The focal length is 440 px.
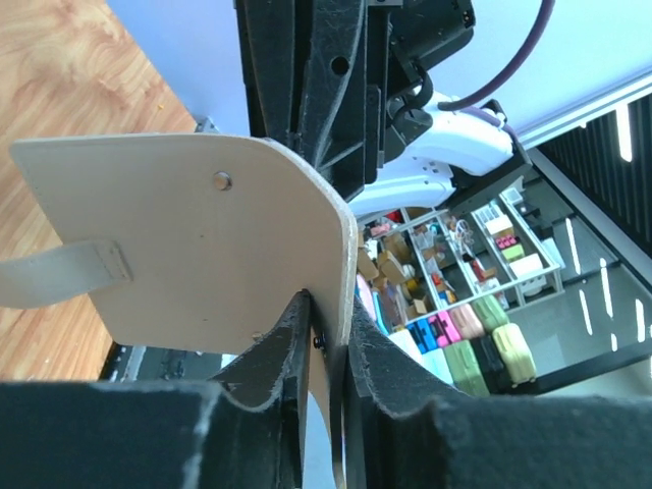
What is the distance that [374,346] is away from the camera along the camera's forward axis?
0.096 meters

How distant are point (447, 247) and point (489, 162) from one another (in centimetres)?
451.3

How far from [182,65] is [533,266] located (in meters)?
4.235

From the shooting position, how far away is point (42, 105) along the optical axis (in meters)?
0.383

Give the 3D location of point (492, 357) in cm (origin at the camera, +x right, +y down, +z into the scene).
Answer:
(150.7, 101.9, 394.3)

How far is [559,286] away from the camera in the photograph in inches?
165.38

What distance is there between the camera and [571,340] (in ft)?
13.725

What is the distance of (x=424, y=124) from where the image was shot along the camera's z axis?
14.59 inches

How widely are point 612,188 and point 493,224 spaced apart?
1.172 meters

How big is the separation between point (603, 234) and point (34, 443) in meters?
5.101

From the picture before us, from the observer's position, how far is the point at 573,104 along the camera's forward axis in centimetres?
76.4

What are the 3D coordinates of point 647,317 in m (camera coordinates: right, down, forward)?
(3.022, 0.685, 4.050)

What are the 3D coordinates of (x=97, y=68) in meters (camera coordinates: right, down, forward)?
(-0.253, -0.194, 0.488)

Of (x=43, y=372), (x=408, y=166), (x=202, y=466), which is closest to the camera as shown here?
(x=202, y=466)

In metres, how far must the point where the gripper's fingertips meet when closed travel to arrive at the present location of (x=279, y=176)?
0.046

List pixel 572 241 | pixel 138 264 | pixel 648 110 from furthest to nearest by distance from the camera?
pixel 572 241 > pixel 648 110 > pixel 138 264

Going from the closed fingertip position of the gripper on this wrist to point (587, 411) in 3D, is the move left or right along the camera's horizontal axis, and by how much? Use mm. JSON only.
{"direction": "right", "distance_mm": 20}

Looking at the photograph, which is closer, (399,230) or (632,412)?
(632,412)

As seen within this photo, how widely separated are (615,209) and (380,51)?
5084 millimetres

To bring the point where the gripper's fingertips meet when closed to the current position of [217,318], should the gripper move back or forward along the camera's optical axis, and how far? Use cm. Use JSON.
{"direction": "forward", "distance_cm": 2.8}

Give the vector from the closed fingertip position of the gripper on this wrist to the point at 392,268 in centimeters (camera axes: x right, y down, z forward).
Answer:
(69.6, 23.1, 444.9)

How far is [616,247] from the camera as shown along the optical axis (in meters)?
4.208

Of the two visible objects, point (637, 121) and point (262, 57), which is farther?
point (637, 121)

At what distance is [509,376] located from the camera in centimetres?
382.9

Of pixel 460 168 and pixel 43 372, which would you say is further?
pixel 460 168

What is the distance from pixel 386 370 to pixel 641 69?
0.891 meters

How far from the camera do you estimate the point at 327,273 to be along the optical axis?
0.126 meters
